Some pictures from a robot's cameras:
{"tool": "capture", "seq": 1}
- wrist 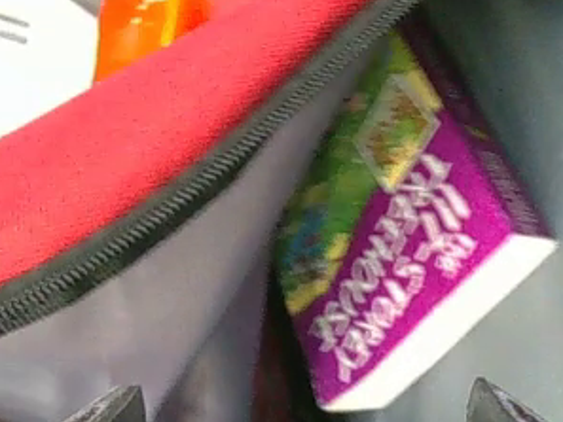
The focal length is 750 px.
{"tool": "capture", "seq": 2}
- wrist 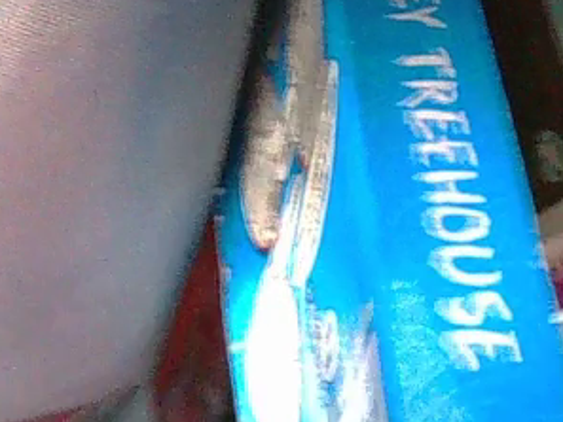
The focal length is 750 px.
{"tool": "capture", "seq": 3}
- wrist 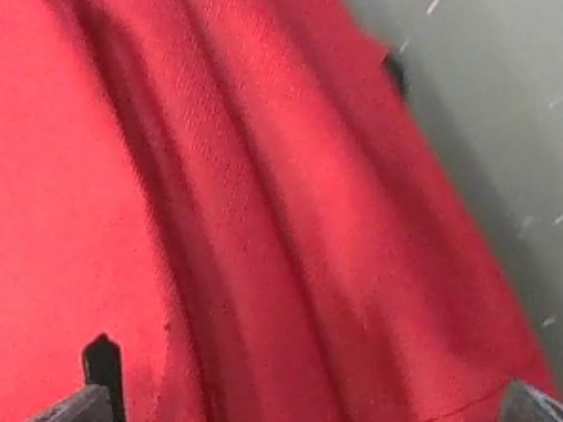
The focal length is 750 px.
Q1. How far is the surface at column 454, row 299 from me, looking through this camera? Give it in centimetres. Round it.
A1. 19 centimeters

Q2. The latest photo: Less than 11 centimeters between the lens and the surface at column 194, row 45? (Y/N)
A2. N

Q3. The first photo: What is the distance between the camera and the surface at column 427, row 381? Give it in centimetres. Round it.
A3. 31 centimeters

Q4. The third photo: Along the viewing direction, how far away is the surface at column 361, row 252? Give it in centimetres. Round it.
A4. 19 centimeters

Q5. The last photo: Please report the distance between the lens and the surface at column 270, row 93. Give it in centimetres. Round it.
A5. 20 centimeters

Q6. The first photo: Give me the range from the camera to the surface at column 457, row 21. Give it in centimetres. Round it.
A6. 32 centimeters

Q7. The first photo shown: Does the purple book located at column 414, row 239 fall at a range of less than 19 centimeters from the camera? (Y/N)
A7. N

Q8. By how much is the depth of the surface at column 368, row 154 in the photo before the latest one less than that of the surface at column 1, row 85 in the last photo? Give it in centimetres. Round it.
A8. 11 centimeters

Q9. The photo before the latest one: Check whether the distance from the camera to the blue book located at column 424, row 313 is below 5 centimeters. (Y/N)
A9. N

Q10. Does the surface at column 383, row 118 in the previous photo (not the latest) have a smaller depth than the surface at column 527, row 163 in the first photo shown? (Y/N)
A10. Y

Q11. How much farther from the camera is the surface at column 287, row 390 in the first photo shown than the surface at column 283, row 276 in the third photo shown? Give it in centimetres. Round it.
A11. 16 centimeters

